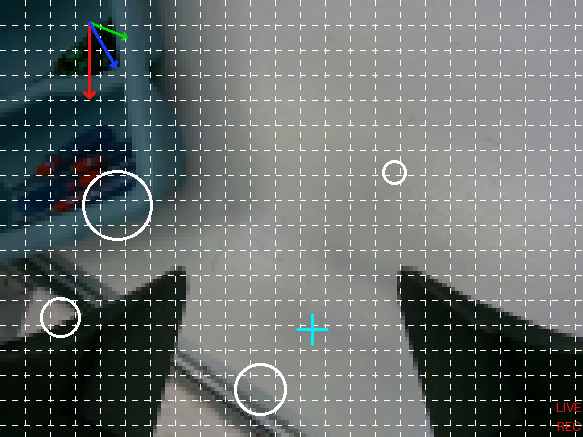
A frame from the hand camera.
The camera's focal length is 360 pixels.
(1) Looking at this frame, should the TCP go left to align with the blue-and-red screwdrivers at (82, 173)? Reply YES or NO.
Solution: YES
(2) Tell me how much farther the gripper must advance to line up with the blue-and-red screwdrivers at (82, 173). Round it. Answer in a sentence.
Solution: The blue-and-red screwdrivers at (82, 173) is 20 cm ahead.
